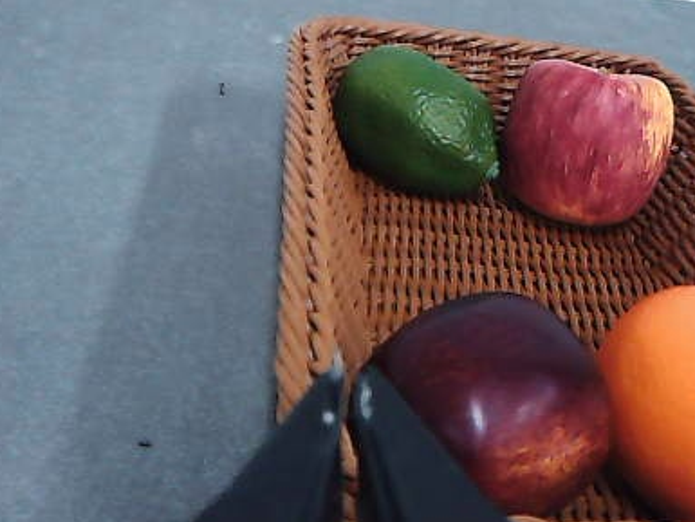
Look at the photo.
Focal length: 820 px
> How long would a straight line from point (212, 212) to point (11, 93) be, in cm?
~14 cm.
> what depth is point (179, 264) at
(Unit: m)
~0.33 m.
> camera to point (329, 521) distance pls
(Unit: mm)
~98 mm.
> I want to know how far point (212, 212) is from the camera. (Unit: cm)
~36 cm.
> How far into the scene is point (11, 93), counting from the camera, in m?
~0.42 m.
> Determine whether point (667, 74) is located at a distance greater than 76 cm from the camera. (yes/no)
No.
